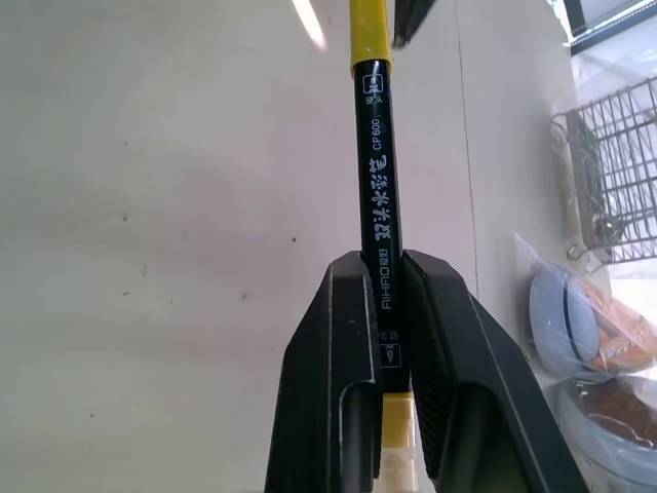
Question: How far is the point at <569, 152> from where the picture was taken? No need to be exact.
Answer: 561 mm

Question: Calculate the distance from the point at <132, 231> to the point at <377, 416>. No need to be exact.
Answer: 122 mm

Question: What is the depth value of the point at <70, 447>? No need to be exact.
Answer: 123 mm

